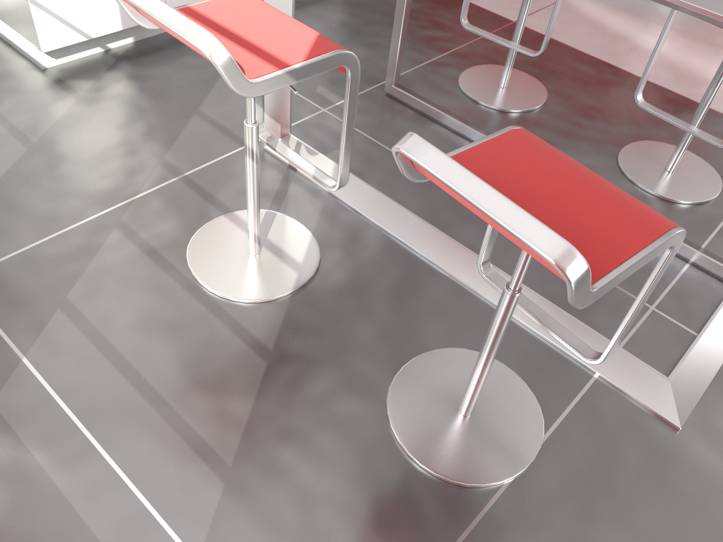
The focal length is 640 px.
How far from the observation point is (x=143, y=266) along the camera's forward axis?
6.41 ft

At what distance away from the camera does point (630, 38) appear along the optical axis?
3534 mm

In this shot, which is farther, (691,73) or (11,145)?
(691,73)

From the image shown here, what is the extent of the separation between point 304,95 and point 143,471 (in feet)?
5.85

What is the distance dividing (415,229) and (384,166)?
406mm

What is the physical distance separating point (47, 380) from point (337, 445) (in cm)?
77

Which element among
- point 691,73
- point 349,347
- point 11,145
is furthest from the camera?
point 691,73

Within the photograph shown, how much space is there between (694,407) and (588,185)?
3.05 feet

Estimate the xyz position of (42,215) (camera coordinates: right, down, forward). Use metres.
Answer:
(-1.04, -0.18, 2.07)

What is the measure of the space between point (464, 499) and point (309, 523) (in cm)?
38

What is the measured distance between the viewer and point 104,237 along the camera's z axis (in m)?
2.03

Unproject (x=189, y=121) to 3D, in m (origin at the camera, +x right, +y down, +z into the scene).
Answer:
(-0.68, -0.59, 2.53)

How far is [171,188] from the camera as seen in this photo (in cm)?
223

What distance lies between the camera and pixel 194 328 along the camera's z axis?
1808 mm

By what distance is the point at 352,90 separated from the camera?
1.61 m

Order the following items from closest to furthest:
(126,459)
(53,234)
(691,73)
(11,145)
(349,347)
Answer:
(126,459) → (349,347) → (53,234) → (11,145) → (691,73)

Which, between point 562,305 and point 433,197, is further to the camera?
point 433,197

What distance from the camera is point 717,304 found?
209cm

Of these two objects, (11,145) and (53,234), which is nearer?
(53,234)

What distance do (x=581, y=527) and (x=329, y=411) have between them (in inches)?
26.2

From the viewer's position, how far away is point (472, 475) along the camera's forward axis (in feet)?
5.12

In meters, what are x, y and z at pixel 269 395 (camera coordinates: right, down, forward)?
(-0.24, 0.33, 1.68)

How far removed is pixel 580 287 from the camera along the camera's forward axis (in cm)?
94
